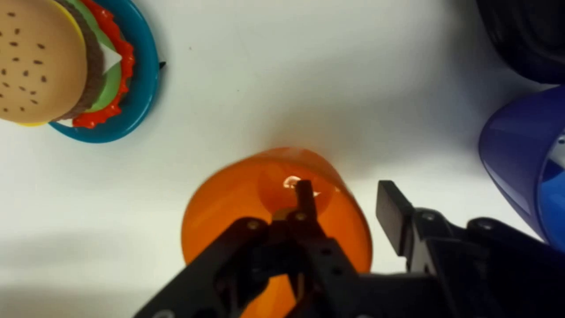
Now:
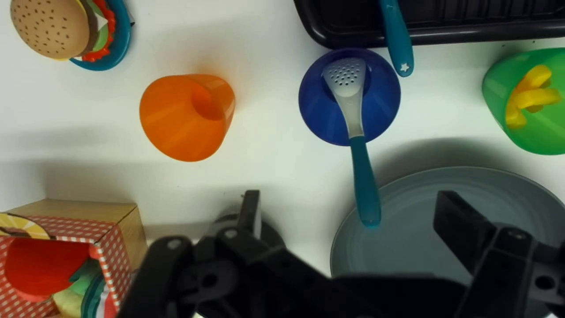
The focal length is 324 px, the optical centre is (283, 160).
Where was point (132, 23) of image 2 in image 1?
[162, 63]
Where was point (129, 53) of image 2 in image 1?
[152, 113]
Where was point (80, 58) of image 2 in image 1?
[69, 122]
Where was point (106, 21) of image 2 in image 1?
[118, 58]
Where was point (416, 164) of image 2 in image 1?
out of view
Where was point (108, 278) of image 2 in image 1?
out of view
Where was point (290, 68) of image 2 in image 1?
[434, 126]
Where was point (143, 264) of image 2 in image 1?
on the gripper
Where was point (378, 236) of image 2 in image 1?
out of view
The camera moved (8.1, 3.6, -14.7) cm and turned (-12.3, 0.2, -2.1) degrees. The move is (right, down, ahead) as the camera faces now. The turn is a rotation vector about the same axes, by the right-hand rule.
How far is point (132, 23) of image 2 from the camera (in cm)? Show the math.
Same point in image 1: (162, 63)
Lens distortion: small
With the camera's turn undone = (162, 63) rotated by (12.3, -0.2, 2.1) degrees = (154, -25)
Shift in y = -25 − 23 = -48 px
Pixels from centre = -25 − 160 = -185 px
Depth = (focal length × move down − pixels from centre × move ahead) / shift = (324 × 3.6 − (-185) × (-14.7)) / (-48) = (1166.4 − 2719.5) / (-48) = -1553.1 / (-48) = 32.4 cm
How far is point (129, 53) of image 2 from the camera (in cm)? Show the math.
Same point in image 1: (152, 113)
Lens distortion: small
With the camera's turn undone = (152, 113) rotated by (12.3, -0.2, 2.1) degrees = (146, 33)
Shift in y = 33 − 53 = -20 px
Pixels from centre = 33 − 160 = -127 px
Depth = (focal length × move down − pixels from centre × move ahead) / shift = (324 × 3.6 − (-127) × (-14.7)) / (-20) = (1166.4 − 1866.9) / (-20) = -700.5 / (-20) = 35.0 cm
